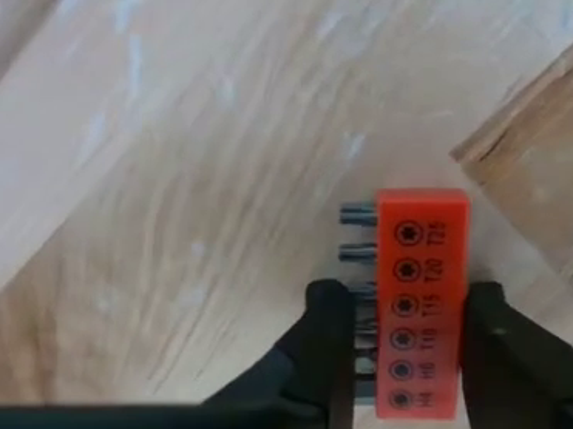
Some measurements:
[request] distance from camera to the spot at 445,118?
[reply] Roughly 90 mm
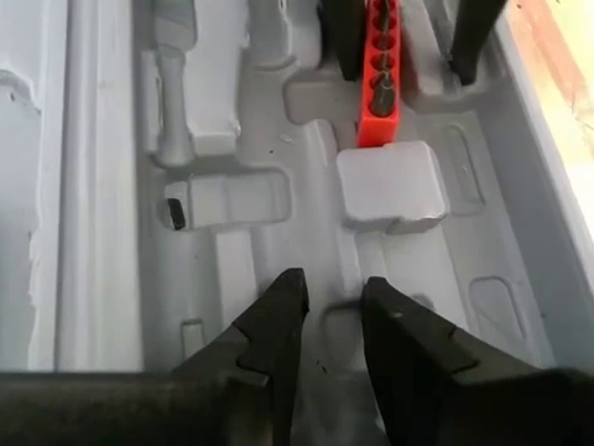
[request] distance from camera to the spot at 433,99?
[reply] Roughly 126 mm
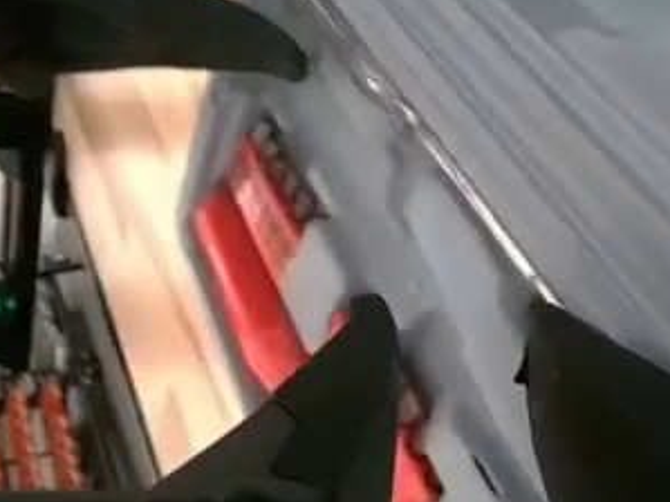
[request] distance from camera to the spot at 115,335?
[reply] Roughly 440 mm
